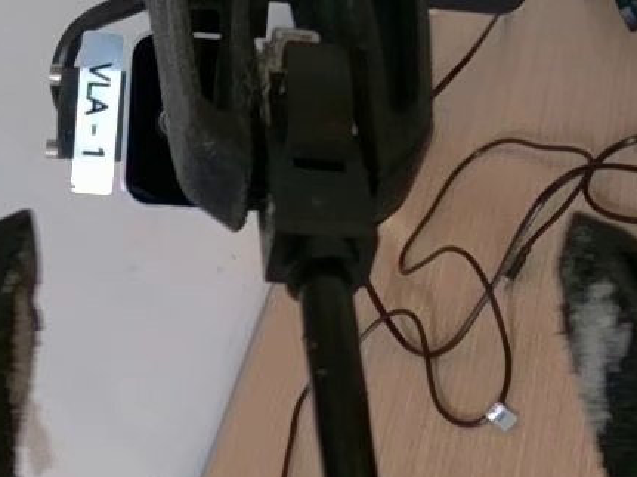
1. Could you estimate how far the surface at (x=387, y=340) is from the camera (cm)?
58 cm.
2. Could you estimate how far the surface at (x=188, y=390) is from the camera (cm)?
62 cm.
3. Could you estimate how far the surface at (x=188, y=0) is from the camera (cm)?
14 cm.
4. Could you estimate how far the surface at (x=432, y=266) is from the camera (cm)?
60 cm.
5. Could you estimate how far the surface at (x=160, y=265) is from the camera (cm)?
62 cm.
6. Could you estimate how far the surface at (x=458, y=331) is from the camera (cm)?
55 cm.
